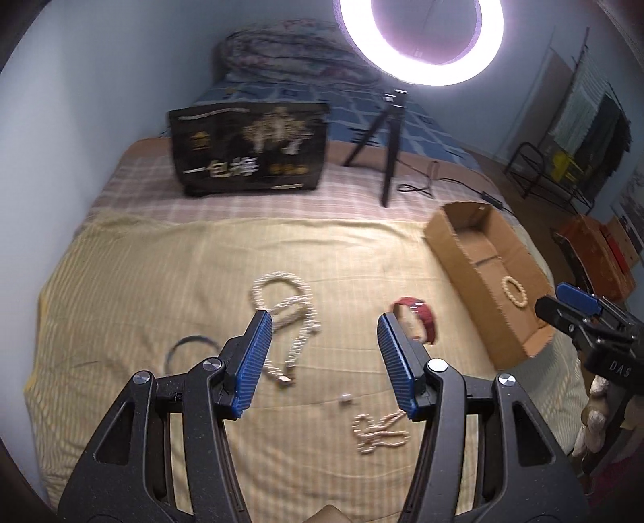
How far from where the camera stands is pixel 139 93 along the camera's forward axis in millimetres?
368

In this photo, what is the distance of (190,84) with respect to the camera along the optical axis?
0.625 metres

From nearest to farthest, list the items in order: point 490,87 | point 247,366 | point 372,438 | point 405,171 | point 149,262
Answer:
1. point 247,366
2. point 372,438
3. point 149,262
4. point 405,171
5. point 490,87

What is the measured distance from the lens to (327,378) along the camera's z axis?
0.233 meters

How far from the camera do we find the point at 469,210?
0.386 m

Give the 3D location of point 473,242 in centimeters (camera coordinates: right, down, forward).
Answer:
(27.6, -2.2, 39.6)

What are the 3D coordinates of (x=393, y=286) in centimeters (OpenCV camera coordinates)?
(9.4, 4.2, 31.7)

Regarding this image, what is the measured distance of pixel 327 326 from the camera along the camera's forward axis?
269mm

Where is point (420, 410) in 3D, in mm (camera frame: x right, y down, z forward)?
(31, 49, 62)

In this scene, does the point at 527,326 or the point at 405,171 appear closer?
the point at 527,326

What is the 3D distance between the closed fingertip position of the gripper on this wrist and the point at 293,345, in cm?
13.7

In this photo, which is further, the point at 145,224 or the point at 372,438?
the point at 145,224

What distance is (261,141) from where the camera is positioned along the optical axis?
32.7cm

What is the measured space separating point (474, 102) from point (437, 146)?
1.323 meters

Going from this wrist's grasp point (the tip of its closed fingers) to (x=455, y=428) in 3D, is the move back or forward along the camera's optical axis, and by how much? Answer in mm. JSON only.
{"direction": "back", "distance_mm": 84}

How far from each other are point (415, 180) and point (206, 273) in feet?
1.473

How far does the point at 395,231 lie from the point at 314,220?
127mm

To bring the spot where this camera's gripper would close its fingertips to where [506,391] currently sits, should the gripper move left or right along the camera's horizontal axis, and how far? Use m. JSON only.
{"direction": "right", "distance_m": 0.061}

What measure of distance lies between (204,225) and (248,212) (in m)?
0.070

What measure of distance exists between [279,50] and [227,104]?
0.805 metres

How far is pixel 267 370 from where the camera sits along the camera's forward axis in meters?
0.226

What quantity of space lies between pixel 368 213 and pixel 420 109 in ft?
3.288

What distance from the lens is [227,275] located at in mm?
284

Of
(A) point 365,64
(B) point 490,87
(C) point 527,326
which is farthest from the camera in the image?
(B) point 490,87

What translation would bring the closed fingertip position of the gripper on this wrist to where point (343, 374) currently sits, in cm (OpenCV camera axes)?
(2.2, 9.1, 10.7)

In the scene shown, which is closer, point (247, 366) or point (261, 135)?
point (247, 366)

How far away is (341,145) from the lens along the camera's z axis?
21.14 inches
